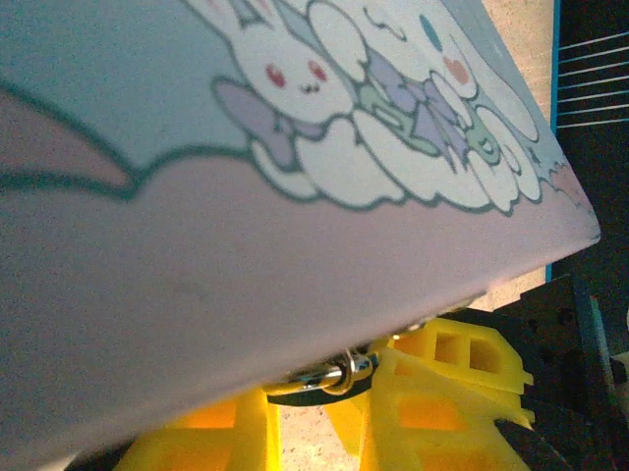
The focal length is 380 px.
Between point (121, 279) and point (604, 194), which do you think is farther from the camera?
point (604, 194)

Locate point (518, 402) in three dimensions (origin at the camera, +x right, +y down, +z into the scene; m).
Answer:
(0.062, 0.051, 0.116)

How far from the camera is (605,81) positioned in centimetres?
52.0

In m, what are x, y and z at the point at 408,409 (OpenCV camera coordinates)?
(0.017, 0.032, 0.070)

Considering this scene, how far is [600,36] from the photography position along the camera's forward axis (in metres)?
0.52

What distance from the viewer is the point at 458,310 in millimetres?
131

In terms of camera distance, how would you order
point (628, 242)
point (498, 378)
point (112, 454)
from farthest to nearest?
point (628, 242) → point (498, 378) → point (112, 454)

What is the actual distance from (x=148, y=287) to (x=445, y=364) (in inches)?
4.33

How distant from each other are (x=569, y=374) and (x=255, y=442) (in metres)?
0.12

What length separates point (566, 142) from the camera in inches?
22.15

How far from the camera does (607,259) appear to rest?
55.0cm

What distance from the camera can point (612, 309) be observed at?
55.5 cm

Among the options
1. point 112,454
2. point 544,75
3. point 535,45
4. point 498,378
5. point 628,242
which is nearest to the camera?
point 112,454

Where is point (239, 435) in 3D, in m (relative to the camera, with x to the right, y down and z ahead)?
(-0.011, 0.031, 0.058)

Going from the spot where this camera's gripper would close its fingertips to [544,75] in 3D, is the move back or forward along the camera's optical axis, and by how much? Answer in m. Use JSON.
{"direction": "forward", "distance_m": 0.392}

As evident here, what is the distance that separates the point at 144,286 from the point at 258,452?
35mm

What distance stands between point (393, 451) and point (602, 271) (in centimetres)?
64.9

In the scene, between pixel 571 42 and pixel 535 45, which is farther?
pixel 571 42

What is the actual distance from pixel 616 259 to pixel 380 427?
64.2 cm

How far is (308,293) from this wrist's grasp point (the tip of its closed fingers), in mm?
59

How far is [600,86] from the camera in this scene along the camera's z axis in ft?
1.72

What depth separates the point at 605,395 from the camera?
124 millimetres

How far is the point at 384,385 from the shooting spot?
73 millimetres

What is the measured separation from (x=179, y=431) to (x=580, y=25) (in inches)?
27.32

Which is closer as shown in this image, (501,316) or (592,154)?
(501,316)

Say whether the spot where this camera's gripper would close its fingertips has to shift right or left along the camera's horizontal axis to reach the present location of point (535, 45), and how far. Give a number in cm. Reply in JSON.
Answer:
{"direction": "right", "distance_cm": 26.1}

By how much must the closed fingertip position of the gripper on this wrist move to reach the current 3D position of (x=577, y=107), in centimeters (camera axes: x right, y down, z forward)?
(37.8, -21.9, 45.3)
